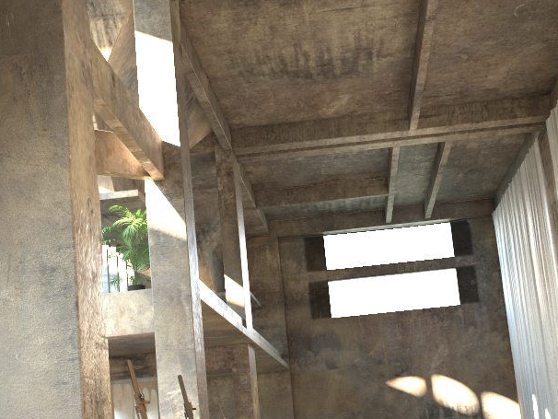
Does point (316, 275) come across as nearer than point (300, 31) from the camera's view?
No

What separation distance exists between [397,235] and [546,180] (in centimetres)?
3761

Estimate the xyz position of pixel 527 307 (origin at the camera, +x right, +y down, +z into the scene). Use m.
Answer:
(7.62, 2.96, 24.27)

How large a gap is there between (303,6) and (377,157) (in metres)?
9.06

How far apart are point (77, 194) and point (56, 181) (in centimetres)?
17

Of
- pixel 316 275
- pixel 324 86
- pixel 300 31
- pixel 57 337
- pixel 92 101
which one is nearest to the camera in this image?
pixel 57 337

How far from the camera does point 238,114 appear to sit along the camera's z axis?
20349mm

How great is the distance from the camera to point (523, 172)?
2342 cm

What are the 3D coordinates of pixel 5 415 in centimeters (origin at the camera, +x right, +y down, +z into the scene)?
(-187, 141, 553)

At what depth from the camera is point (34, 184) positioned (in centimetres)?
596

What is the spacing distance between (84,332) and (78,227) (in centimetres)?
76

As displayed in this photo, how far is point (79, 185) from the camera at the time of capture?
6.10 m

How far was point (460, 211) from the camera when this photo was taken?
96.2ft

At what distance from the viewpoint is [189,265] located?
12.8m

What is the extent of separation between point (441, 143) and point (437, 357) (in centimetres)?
913

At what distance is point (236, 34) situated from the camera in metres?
16.6

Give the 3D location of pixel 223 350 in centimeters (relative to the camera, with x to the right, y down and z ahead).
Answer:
(-137, 344, 1969)

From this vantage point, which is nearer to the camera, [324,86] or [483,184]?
[324,86]

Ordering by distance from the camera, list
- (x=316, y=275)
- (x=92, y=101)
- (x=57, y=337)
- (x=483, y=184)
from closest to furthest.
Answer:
1. (x=57, y=337)
2. (x=92, y=101)
3. (x=483, y=184)
4. (x=316, y=275)

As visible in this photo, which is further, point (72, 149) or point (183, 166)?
point (183, 166)

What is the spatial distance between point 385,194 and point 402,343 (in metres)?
5.95

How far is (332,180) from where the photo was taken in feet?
85.2

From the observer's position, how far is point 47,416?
550cm
